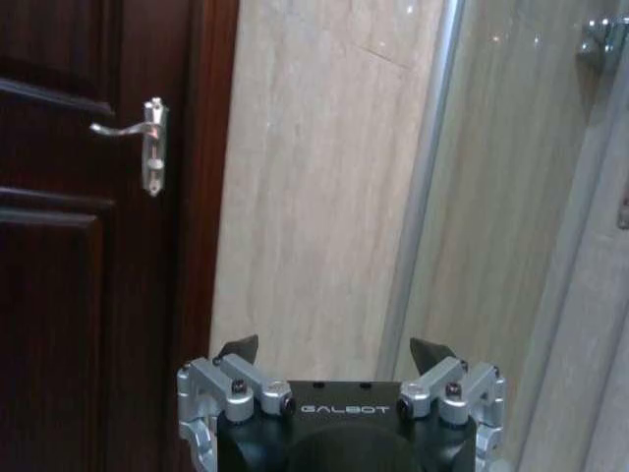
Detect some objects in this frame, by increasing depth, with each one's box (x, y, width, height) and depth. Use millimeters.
1. silver door handle: [90, 97, 79, 100]; 644 mm
2. dark brown wooden door: [0, 0, 191, 472]; 653 mm
3. glass shower door: [394, 0, 229, 463]; 1027 mm

